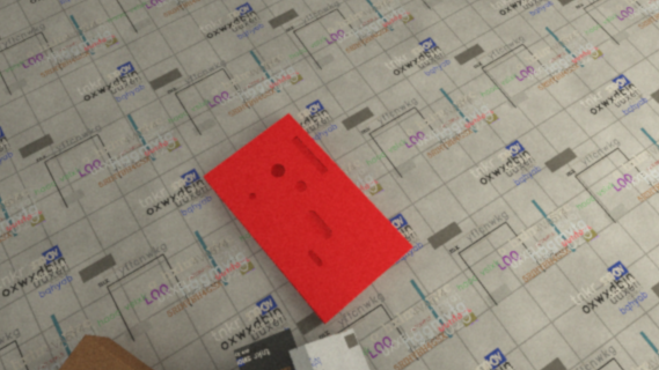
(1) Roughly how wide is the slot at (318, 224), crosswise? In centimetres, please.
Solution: Around 1.2 cm
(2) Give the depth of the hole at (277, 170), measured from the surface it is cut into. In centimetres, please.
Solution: Around 0.9 cm
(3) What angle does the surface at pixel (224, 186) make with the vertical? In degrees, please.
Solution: Around 90°
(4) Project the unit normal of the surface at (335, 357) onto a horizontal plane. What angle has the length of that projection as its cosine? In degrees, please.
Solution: Around 26°
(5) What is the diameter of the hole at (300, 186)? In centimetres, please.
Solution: Around 1.2 cm
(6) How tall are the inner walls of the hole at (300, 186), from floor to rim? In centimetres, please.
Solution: Around 0.4 cm
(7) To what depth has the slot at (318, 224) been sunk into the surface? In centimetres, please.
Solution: Around 0.4 cm
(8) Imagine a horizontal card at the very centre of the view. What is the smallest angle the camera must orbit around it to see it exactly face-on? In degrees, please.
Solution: Around 20°
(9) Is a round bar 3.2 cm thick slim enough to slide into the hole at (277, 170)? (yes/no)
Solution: No
